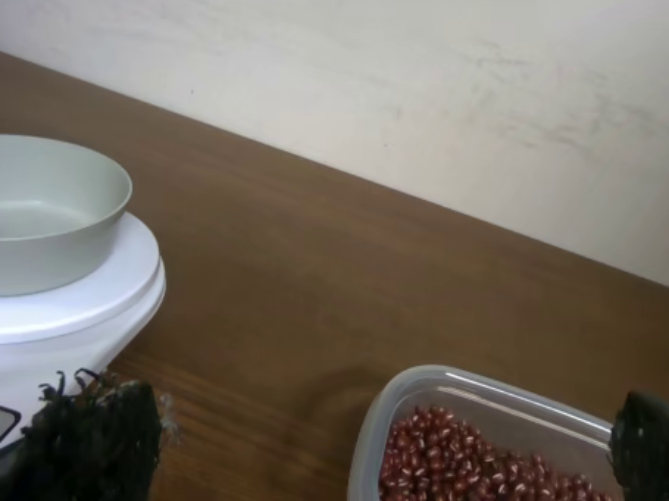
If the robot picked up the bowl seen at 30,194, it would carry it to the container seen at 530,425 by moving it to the right in the frame.
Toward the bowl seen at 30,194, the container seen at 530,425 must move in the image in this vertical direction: up.
